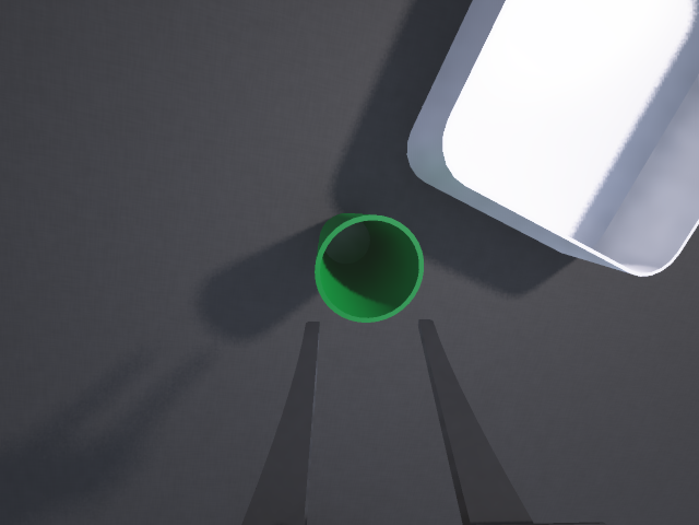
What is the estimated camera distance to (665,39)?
0.293m

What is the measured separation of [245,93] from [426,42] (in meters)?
0.143

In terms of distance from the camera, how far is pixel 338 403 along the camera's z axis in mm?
334

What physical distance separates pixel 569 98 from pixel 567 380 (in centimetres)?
27.7

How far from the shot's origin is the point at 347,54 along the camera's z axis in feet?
0.855

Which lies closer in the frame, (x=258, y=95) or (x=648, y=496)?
(x=258, y=95)

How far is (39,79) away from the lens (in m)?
0.235

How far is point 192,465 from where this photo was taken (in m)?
0.326

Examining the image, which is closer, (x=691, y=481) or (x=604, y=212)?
(x=604, y=212)

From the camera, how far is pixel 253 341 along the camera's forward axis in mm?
305

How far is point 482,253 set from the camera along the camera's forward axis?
0.319m

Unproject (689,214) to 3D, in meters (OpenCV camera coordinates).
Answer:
(0.261, -0.037, 0.268)

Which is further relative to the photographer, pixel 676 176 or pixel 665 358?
pixel 665 358

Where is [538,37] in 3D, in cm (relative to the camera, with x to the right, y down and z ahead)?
(15.0, -17.8, 27.6)

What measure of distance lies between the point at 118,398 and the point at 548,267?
1.330 ft

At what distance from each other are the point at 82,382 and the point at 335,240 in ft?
0.793

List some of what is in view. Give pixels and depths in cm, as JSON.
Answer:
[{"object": "bin", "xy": [572, 125], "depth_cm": 29.9}, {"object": "cup", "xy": [367, 266], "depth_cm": 27.9}]

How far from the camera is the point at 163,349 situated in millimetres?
294
